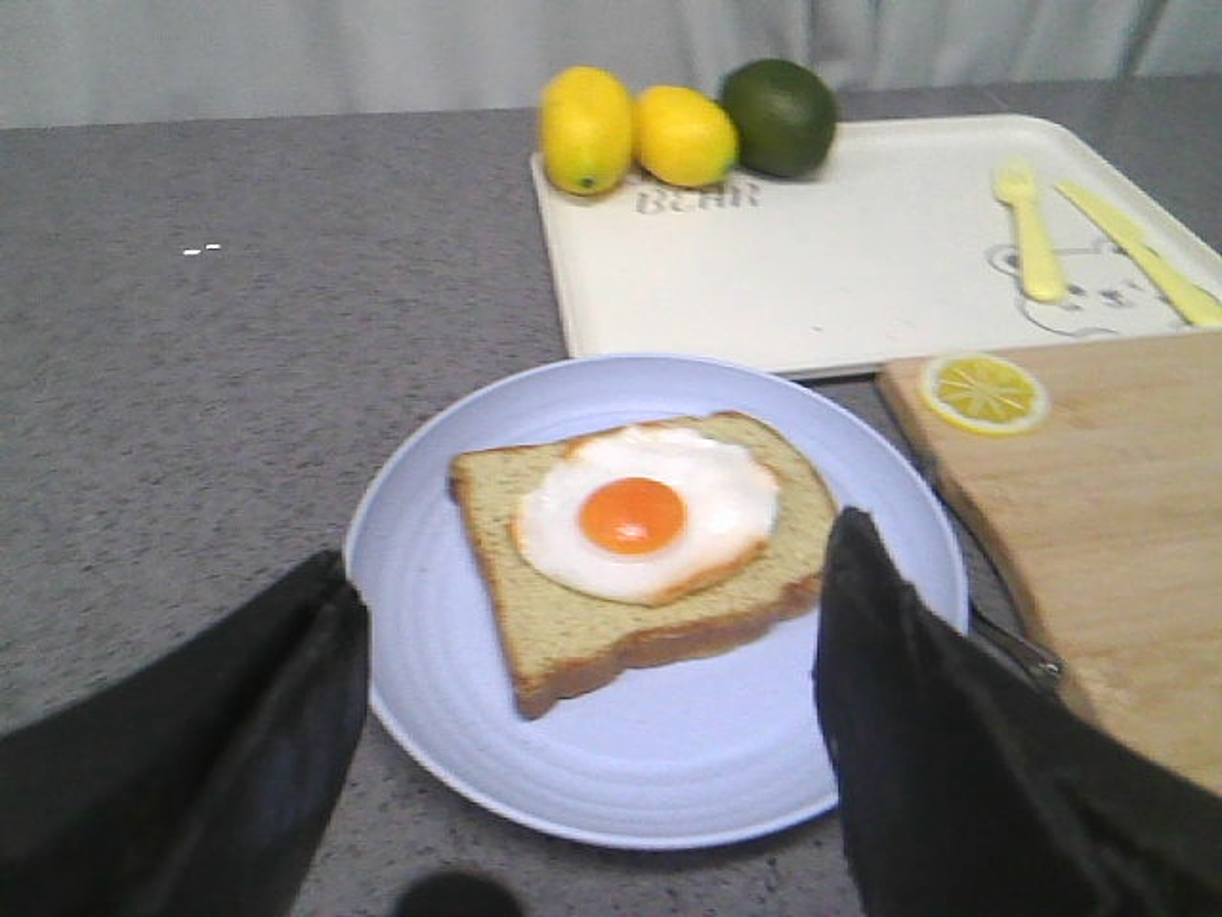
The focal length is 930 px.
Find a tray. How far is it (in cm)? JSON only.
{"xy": [863, 266], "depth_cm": 54.4}
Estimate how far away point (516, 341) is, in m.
0.49
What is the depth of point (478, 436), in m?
0.40
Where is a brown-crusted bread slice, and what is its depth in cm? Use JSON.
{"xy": [566, 640], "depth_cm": 32.2}
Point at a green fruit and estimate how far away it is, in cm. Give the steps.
Location: (783, 109)
Edge pixels: (764, 60), (802, 174)
Size in pixels = sqrt((802 - 764)**2 + (174 - 60)**2) = 120 px
Actual size ~ 7.5 cm
Depth = focal length * actual size / size in pixels = 930 * 7.5 / 120 = 58.1 cm
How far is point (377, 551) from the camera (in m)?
0.36
